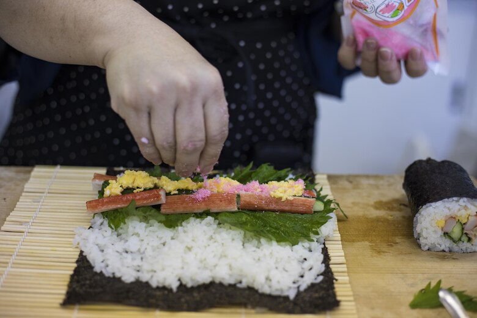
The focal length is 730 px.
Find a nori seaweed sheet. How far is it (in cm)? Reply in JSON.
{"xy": [196, 295], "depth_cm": 53.2}
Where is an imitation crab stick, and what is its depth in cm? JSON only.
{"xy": [126, 200], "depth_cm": 60.0}
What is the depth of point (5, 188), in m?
0.66
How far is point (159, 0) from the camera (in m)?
0.68
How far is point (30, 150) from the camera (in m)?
0.75
